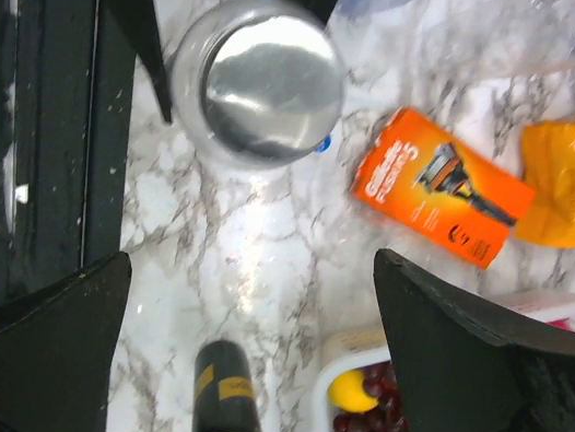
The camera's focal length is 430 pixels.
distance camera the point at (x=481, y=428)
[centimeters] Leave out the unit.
7.7
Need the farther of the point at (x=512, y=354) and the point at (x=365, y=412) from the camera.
point at (x=365, y=412)
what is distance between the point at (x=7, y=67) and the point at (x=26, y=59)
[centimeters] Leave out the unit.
1.8
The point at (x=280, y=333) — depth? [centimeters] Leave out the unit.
46.9
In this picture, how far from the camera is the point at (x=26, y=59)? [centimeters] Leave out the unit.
35.6
